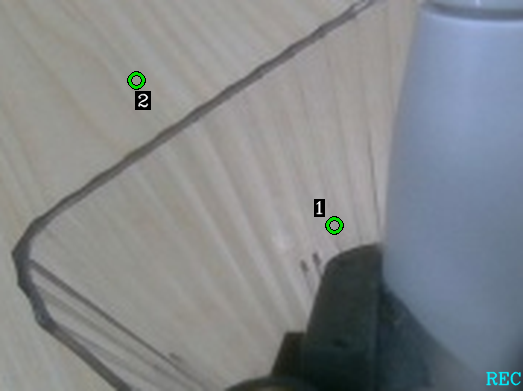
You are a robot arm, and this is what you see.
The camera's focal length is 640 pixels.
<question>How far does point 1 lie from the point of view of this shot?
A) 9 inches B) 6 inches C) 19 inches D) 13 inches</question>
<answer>A</answer>
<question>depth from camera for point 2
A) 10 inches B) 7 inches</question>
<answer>A</answer>
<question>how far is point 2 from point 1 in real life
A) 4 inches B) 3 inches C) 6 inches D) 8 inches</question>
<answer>A</answer>
